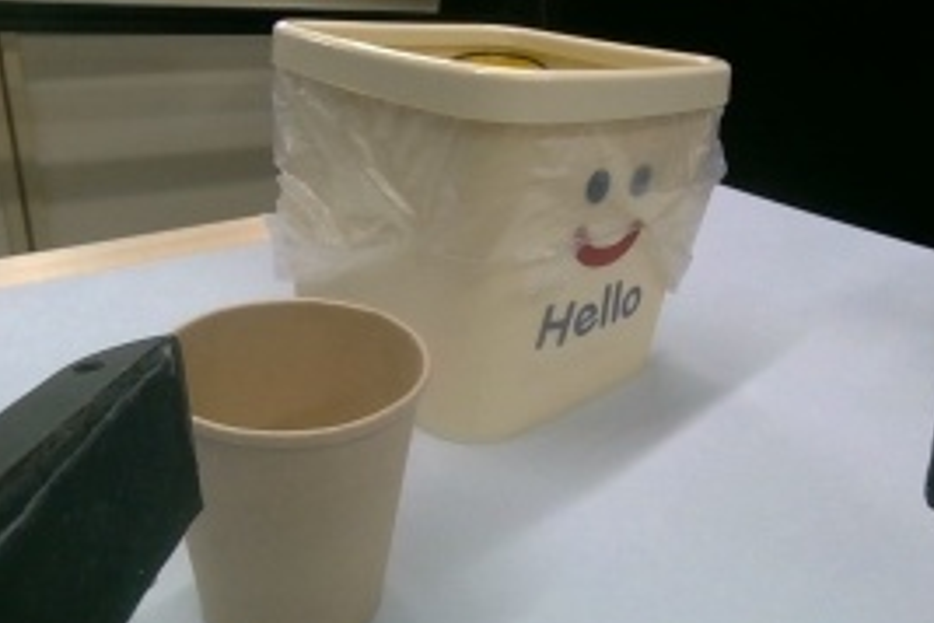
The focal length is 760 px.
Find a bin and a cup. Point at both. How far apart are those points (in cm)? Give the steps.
Bin: pixel (498, 152), depth: about 25.0 cm
Cup: pixel (302, 369), depth: about 23.6 cm
Difference across the image: about 9.3 cm
Depth difference = 25.0 - 23.6 = 1.4 cm
Straight-line distance = sqrt(difference across the image^2 + depth difference^2) = sqrt(9.3^2 + 1.4^2) = 9.4 cm
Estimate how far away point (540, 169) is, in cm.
25.9
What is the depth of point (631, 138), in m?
0.286
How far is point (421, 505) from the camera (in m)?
0.275
